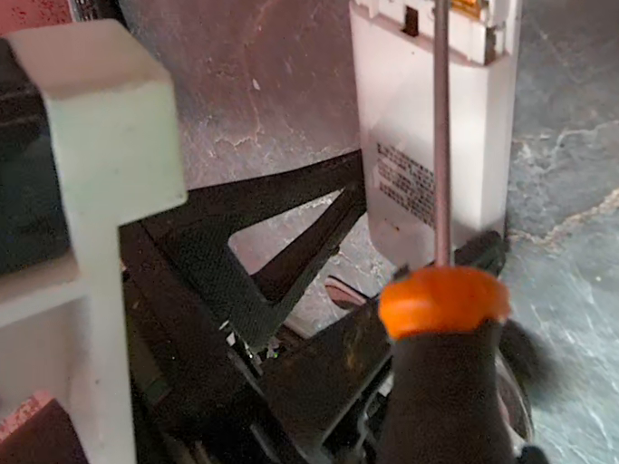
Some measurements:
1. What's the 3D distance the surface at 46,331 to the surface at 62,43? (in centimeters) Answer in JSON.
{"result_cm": 5.4}
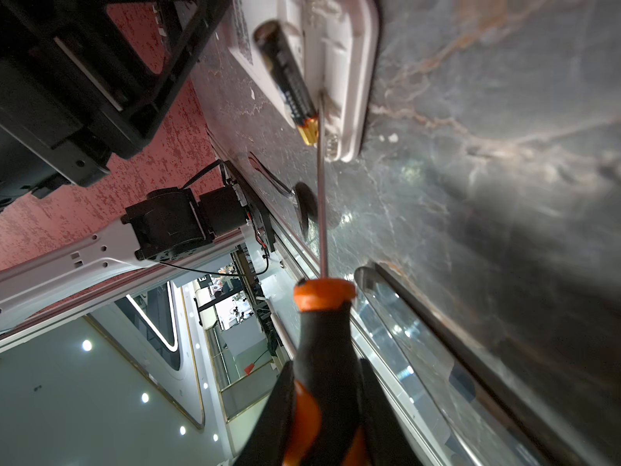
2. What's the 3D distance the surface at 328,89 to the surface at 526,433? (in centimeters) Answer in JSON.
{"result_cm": 12.9}
